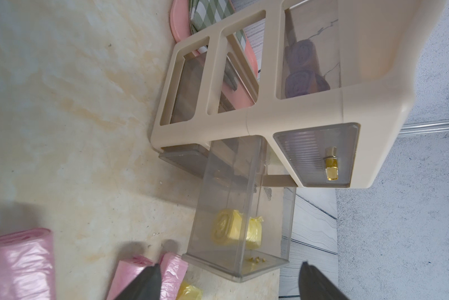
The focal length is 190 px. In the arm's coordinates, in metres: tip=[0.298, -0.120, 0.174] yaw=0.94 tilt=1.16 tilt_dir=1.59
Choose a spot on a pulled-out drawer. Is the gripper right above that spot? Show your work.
Pulled-out drawer: pixel (240, 207)
Where the gripper would land: (72, 234)
Offset right in the picture ~ 0.069 m
Offset up in the picture ~ 0.022 m
Picture right, in the arm's axes = (cos(yaw), sin(yaw)) = (cos(0.94), sin(0.94)) = (0.590, 0.808)
Picture up, in the arm's axes = (-sin(yaw), cos(yaw)) = (-0.808, 0.590)
Move = offset right * picture right + offset up * picture up = 0.069 * (0.590, 0.808) + 0.022 * (-0.808, 0.590) = (0.023, 0.069) m
Goal = tip + move = (0.298, -0.120) + (0.023, 0.069) = (0.321, -0.051) m
Length of the move = sqrt(0.023**2 + 0.069**2) = 0.073 m
Lined up (within 0.02 m)? 0.073 >= 0.02, so no
